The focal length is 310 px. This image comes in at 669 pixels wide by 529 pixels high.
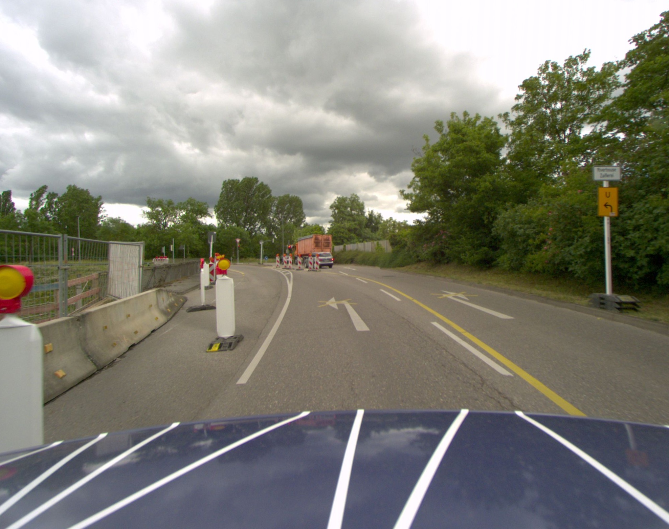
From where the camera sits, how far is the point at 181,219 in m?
79.2

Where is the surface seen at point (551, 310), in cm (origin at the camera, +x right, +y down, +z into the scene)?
(546, 115, 728)

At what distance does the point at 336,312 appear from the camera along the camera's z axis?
8758 mm

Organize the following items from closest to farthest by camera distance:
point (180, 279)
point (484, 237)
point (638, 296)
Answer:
point (638, 296)
point (484, 237)
point (180, 279)

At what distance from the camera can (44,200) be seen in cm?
7510

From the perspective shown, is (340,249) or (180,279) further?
(340,249)

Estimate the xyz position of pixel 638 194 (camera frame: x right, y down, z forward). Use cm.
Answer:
(693, -159, 637)

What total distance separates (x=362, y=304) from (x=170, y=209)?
79.7 m

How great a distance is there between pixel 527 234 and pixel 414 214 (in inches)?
394

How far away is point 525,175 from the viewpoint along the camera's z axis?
45.8 ft

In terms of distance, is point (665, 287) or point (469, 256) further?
point (469, 256)

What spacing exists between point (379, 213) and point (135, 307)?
217 feet

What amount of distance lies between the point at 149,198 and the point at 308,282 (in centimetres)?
7959

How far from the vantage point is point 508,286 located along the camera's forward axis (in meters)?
11.8

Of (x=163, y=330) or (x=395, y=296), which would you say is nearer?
(x=163, y=330)

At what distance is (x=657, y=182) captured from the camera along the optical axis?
5850mm

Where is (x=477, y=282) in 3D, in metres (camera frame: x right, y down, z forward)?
(6.74, 0.83, 13.83)

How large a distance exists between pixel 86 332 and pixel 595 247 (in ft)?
32.7

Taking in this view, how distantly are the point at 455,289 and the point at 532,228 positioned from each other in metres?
3.66

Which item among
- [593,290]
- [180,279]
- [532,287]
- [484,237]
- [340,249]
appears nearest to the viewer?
[593,290]

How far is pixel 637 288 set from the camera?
6.97m

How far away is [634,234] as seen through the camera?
6.73 meters

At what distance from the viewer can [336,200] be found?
66.5m
